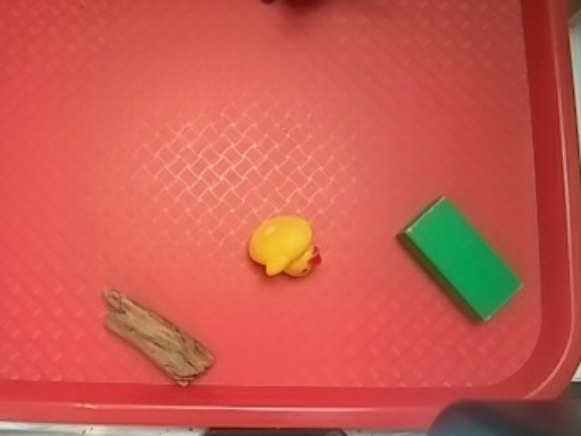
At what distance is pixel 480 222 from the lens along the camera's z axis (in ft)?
1.141

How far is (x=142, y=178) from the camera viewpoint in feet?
1.066

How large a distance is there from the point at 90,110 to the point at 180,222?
8.9 cm

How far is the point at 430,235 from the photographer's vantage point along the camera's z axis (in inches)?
13.00

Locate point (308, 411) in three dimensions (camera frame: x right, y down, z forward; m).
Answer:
(0.011, 0.107, 0.303)

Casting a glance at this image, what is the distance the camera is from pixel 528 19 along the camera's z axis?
369 millimetres

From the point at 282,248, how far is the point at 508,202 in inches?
5.64

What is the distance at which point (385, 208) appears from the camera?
34.1 cm

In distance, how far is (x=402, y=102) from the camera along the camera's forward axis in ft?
1.155

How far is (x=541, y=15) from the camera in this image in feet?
1.191

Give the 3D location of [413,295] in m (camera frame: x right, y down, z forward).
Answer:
(0.072, 0.045, 0.336)

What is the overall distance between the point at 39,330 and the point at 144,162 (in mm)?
119

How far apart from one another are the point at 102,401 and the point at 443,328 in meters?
0.202

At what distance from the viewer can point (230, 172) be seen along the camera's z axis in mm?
333

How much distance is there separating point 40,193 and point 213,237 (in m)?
0.109

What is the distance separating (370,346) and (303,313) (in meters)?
0.043

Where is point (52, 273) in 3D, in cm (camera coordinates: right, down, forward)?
(-14.0, 3.2, 30.9)

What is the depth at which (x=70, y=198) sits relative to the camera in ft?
1.040
